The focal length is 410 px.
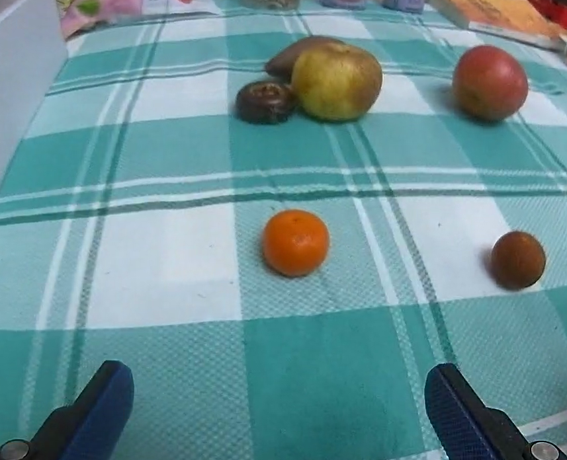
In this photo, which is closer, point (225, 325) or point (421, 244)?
point (225, 325)

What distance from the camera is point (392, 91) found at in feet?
1.12

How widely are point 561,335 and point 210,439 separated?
185mm

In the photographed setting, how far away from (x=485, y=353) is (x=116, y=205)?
8.62 inches

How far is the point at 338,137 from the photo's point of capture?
285mm

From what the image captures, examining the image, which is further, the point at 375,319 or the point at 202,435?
the point at 375,319

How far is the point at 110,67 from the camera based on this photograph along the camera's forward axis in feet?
1.21

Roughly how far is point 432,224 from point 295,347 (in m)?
0.11

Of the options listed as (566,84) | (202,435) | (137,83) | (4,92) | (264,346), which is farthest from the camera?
(566,84)

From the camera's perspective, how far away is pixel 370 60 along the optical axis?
0.911 ft

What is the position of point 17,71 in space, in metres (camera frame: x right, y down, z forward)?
(-0.218, -0.136, 0.268)

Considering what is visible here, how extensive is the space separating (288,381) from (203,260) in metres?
0.08

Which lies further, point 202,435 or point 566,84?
point 566,84

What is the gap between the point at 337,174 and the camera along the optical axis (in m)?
0.26

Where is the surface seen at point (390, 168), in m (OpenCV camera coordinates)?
(0.070, -0.041, 0.263)

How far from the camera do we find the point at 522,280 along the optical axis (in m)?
0.19

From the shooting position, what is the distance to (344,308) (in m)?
0.19

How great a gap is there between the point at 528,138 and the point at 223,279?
292mm

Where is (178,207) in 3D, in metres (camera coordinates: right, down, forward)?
(-0.061, -0.013, 0.231)

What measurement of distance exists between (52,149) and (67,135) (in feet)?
0.06

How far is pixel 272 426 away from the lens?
14.9 cm

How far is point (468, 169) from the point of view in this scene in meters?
0.27

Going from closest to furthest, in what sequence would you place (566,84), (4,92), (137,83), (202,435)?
1. (202,435)
2. (4,92)
3. (137,83)
4. (566,84)
